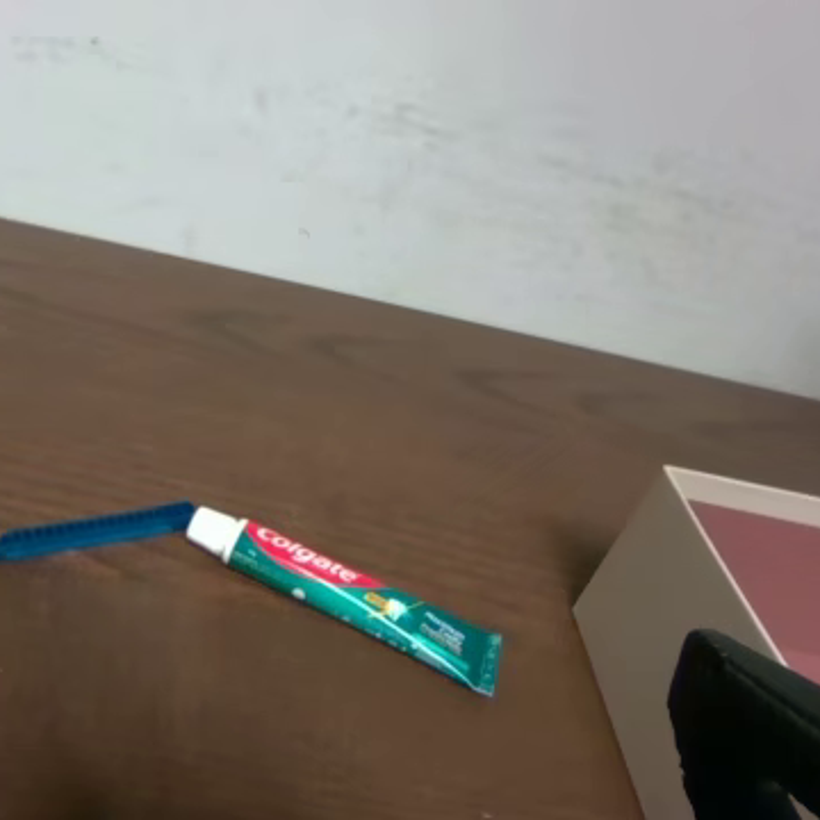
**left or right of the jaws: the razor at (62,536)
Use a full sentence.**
The lateral correction needed for the razor at (62,536) is to the left.

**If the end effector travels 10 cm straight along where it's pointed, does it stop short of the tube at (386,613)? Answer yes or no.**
yes

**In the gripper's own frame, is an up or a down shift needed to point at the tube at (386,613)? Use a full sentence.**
In the gripper's frame, the vertical direction toward the tube at (386,613) is down.

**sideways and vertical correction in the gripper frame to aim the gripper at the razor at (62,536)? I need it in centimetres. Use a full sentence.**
The in-plane displacement from the gripper axis to the razor at (62,536) amounts to 10.6 cm to the left and 11.9 cm down.

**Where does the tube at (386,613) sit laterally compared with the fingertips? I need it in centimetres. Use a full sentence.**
The left-right offset of the tube at (386,613) with respect to the end effector is 3.4 cm to the right.

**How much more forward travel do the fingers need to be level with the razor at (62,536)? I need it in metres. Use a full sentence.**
The remaining forward travel before the fingers are even with the razor at (62,536) is 0.195 m.

